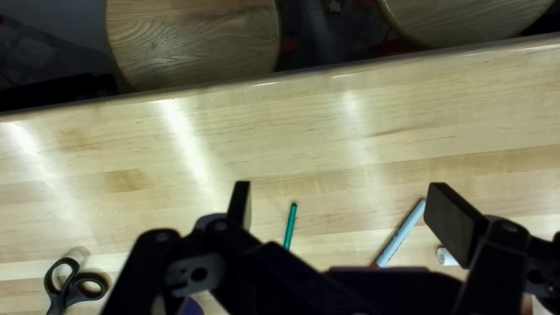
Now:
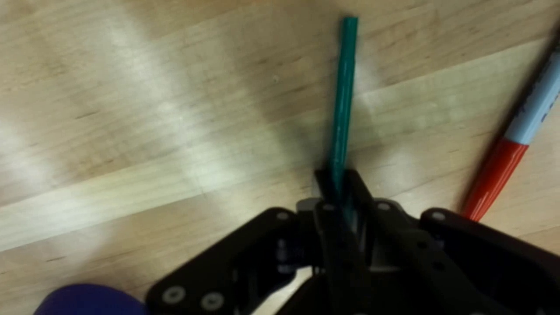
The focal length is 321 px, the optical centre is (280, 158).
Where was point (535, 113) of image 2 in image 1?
[386, 259]
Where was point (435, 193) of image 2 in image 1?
hidden
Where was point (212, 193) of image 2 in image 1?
hidden
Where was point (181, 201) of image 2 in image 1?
hidden
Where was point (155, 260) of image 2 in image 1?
hidden
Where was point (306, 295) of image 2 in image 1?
on the gripper
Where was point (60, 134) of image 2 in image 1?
[189, 228]
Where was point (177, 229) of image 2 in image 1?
hidden
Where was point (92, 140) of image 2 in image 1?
hidden
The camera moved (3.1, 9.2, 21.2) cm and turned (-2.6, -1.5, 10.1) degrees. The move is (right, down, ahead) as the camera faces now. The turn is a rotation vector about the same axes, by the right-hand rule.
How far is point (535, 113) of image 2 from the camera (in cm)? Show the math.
Match in image 1: (386, 259)
Lens distortion: small
Without the rotation = (386, 259) rotated by (2.6, 1.5, -10.1) degrees = (409, 223)
Parallax in x = 409 - 535 = -126 px
Pixels from centre = 409 - 280 = 129 px
Depth = (focal length * move right - pixels from centre * move ahead) / parallax = (321 * 3.1 - 129 * 21.2) / (-126) = (995.1 - 2734.8) / (-126) = -1739.7 / (-126) = 13.8 cm
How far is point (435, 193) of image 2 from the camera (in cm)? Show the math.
Match in image 1: hidden, so can't triangulate
Depth: about 16.9 cm
